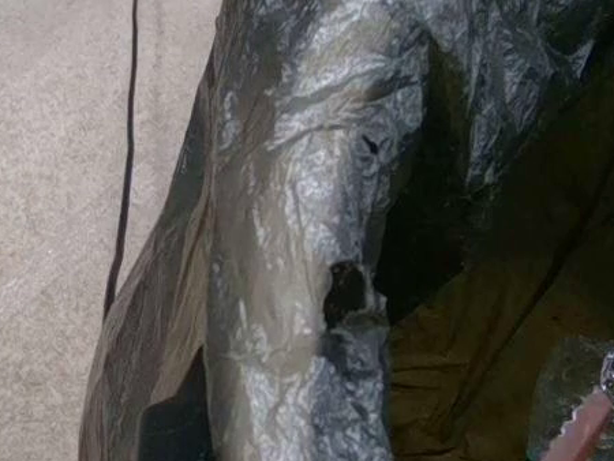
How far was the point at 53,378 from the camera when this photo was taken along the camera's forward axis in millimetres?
595

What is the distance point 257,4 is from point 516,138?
0.064 metres

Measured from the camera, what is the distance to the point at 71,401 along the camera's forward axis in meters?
0.584

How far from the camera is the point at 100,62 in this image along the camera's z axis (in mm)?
872

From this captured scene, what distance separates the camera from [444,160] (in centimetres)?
16.0

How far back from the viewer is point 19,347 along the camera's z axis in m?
0.609

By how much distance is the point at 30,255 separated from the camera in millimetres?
675

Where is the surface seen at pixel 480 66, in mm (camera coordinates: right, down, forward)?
(37, -26, 158)

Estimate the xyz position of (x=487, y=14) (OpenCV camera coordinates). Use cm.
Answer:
(3.8, -3.5, 15.9)

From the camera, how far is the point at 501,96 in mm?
163

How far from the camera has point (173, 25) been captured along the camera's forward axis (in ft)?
3.064

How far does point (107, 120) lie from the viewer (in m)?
0.810

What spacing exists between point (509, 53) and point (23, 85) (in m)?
0.790

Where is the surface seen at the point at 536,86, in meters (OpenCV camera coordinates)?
(0.052, -0.024, 0.170)
